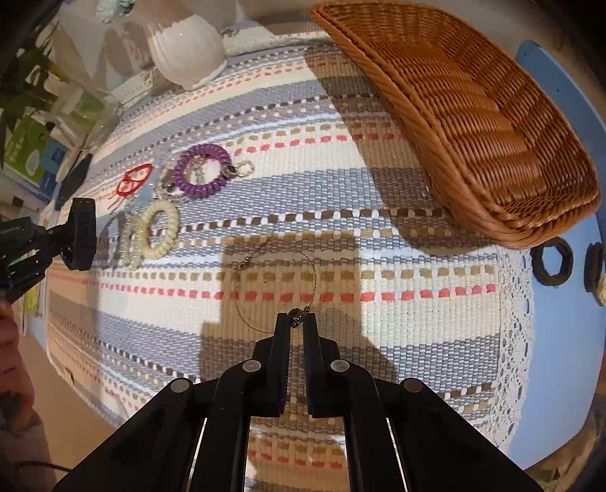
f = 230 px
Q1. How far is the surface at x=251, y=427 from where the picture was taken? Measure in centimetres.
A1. 13 cm

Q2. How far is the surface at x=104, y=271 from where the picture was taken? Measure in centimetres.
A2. 20 cm

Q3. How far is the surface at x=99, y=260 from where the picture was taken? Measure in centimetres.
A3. 21 cm

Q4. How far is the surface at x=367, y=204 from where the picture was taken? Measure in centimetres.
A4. 15 cm

